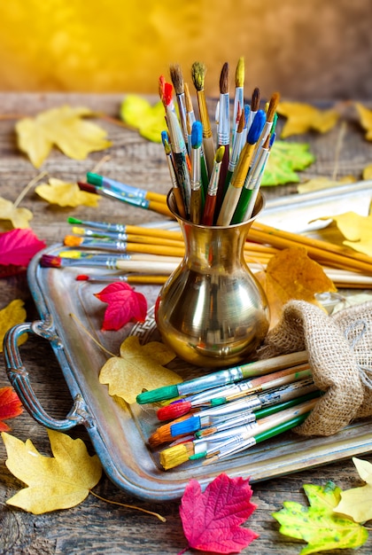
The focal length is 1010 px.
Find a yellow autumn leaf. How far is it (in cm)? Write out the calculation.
Location: (60, 134)
Opposite edges: (17, 136), (106, 132)
Size in pixels = sqrt((106 - 17)^2 + (136 - 132)^2) = 89 px
Physical size: about 10.5 cm
Depth = focal length * physical size / size in pixels = 1010 * 10.5 / 89 = 119.2 cm
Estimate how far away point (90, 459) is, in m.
0.788
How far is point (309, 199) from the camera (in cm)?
102.8
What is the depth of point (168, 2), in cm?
161.3
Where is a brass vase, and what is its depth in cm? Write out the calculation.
Location: (213, 296)
Opposite edges: (212, 365), (213, 227)
Size in pixels = sqrt((213 - 212)^2 + (365 - 227)^2) = 138 px
Physical size: about 11.2 cm
Depth = focal length * physical size / size in pixels = 1010 * 11.2 / 138 = 82.0 cm
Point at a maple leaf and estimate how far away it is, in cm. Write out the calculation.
Location: (320, 521)
Opposite edges: (283, 507), (366, 540)
Size in pixels = sqrt((366 - 283)^2 + (540 - 507)^2) = 89 px
Physical size: about 6.5 cm
Depth = focal length * physical size / size in pixels = 1010 * 6.5 / 89 = 73.8 cm
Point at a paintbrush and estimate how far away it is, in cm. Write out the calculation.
Location: (223, 378)
Opposite edges: (136, 401), (306, 355)
Size in pixels = sqrt((306 - 136)^2 + (401 - 355)^2) = 176 px
Physical size: about 14.1 cm
Depth = focal length * physical size / size in pixels = 1010 * 14.1 / 176 = 80.9 cm
